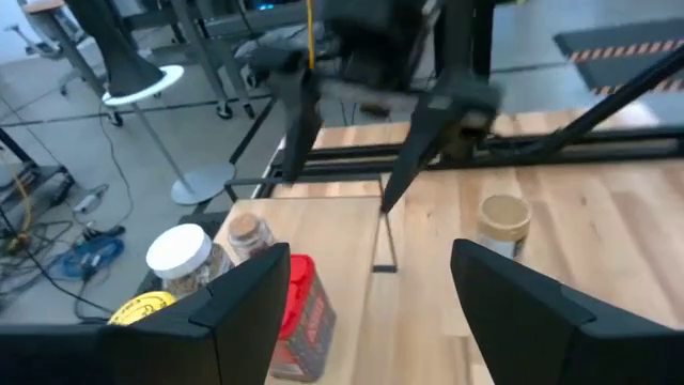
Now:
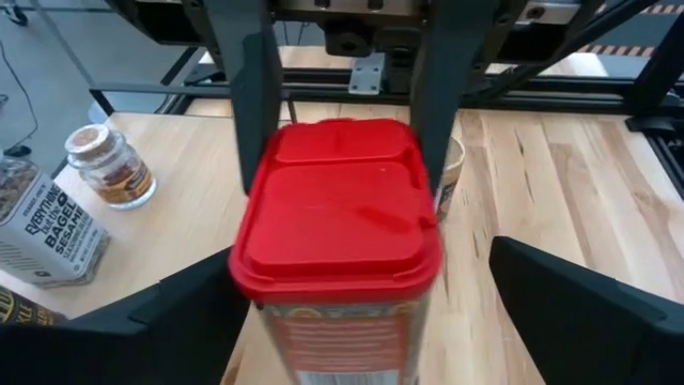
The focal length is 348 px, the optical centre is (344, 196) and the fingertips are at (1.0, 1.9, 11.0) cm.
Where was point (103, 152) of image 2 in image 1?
[254, 233]
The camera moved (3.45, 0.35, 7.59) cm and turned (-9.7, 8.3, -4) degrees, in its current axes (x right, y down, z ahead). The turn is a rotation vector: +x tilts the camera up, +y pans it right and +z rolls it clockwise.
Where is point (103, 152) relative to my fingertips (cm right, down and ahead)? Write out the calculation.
Same point in image 1: (254, 233)
Lens distortion: small
Corrected for the turn = (254, 233) rotated by (9.7, -8.3, 4) degrees = (197, 166)
Disparity in x = 197 - 103 = 94 px
Pixels from centre = 197 - 344 = -147 px
Depth = (focal length * move right - pixels from centre * move ahead) / disparity = (348 * 3.45 - (-147) * 7.59) / 94 = (1200.6 - (-1115.73)) / 94 = 2316.33 / 94 = 24.6 cm
Right of the camera ~ -17.3 cm
Down from the camera ~ -3.1 cm
Offset = (right, down, depth) - fingertips = (-17.3, -3.1, 24.6) - (1.0, 1.9, 11.0) = (-18.3, -5.0, 13.6) cm
If I closed now, would that point be between the fingertips? no
